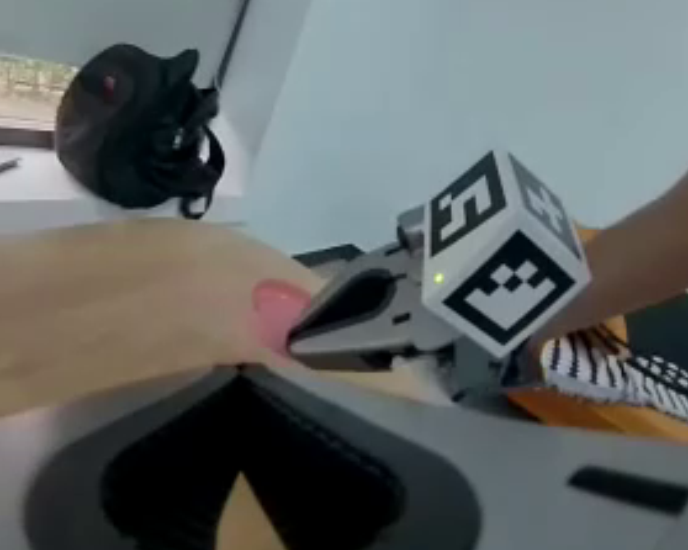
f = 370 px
distance camera pixel (403, 55)
In feet, please. Tell me briefly. Answer: It's about 4.4 ft away.
Looking at this photo, is pixel (156, 250) farther from the camera than pixel (373, 260)? Answer: Yes.
Is it the case that pixel (346, 122) is closer to the camera than pixel (341, 183)? Answer: Yes.
